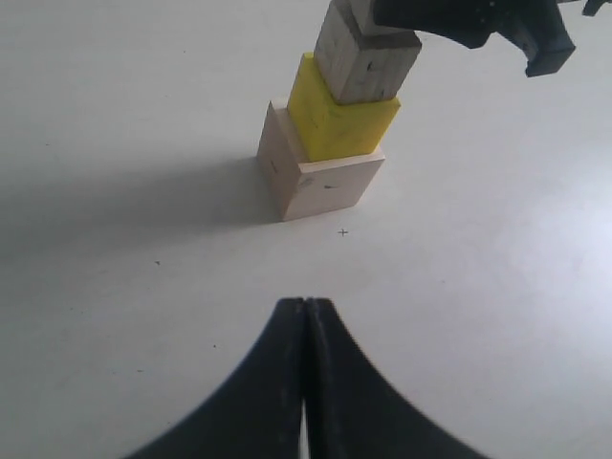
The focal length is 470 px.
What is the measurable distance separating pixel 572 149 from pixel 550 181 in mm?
74

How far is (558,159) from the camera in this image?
1.872 feet

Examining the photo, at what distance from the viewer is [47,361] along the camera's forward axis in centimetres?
33.1

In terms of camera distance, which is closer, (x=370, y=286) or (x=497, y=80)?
(x=370, y=286)

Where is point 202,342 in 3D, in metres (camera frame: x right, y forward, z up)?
(-0.078, 0.362, -0.103)

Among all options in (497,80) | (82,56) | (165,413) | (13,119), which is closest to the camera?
(165,413)

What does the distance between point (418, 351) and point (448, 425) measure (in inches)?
2.30

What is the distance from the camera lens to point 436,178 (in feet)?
1.67

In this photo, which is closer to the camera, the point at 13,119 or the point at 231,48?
the point at 13,119

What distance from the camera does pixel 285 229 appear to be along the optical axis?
431 millimetres

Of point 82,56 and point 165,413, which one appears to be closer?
point 165,413

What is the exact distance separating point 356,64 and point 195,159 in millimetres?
204

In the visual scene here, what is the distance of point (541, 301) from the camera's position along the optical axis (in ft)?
1.49

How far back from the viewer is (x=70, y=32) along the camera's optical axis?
49.8 centimetres

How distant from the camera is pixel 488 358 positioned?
1.346 ft

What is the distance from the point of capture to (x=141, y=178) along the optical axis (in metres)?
0.43

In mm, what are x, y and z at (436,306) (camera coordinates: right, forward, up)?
(119, 425, -89)

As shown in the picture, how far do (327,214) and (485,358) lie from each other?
0.612 ft

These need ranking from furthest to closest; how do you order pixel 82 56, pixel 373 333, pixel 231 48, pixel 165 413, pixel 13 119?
pixel 231 48 > pixel 82 56 > pixel 13 119 > pixel 373 333 > pixel 165 413

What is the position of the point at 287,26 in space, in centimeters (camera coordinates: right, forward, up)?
(-2.1, 58.7, 22.6)

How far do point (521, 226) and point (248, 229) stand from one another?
0.29 m

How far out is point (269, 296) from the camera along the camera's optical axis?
39.3 centimetres

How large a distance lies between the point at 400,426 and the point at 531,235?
0.48 meters
